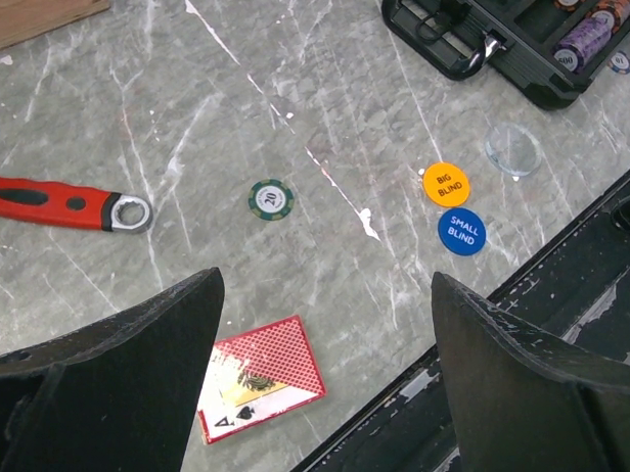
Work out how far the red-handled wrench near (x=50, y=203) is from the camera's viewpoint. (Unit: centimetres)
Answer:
I'd estimate 34.3 centimetres.
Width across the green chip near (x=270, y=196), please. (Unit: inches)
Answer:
Around 1.6 inches, I'd say.
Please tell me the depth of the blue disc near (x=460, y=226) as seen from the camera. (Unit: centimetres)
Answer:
The depth is 42.7 centimetres.
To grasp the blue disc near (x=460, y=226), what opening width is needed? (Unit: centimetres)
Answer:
Best guess: 4.9 centimetres.
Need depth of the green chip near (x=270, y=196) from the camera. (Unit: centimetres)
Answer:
It's 39.8 centimetres away.
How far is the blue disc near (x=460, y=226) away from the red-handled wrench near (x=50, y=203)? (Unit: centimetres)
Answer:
Straight line: 35.4 centimetres.
